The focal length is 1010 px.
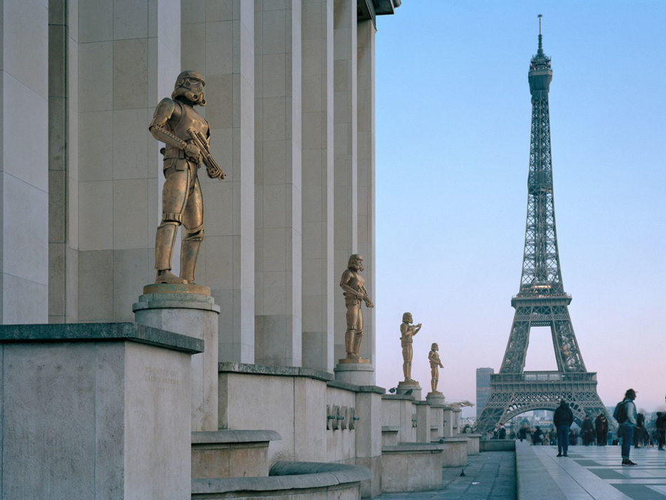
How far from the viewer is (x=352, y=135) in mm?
35683

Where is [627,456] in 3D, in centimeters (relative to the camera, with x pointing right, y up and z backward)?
(680, -478, -2322)

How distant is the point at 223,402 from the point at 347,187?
22883 mm

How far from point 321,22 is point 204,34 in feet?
28.2

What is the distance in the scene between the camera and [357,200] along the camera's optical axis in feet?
129

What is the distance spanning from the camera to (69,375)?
24.6ft

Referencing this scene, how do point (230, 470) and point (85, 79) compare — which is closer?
point (230, 470)

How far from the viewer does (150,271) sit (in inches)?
704

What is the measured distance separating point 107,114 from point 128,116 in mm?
407

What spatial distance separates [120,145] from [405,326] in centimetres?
2314

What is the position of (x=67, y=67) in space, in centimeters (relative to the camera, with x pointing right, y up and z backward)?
(-478, 330, -1820)

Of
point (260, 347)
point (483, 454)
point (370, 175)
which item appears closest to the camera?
point (260, 347)

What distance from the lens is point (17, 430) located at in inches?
297

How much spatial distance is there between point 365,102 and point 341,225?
7487mm

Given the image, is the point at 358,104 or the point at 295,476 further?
the point at 358,104

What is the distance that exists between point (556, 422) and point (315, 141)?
1080cm

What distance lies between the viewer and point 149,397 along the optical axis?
787 centimetres

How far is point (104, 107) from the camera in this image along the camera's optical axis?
1829 cm

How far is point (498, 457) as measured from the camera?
47.1 m

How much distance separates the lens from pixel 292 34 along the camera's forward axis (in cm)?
2631

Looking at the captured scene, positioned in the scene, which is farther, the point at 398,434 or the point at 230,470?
the point at 398,434

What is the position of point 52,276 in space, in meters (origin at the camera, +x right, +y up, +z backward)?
(-4.96, -0.47, -17.89)

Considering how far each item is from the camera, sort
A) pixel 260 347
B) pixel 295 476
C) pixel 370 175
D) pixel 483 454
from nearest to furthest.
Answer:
pixel 295 476
pixel 260 347
pixel 370 175
pixel 483 454
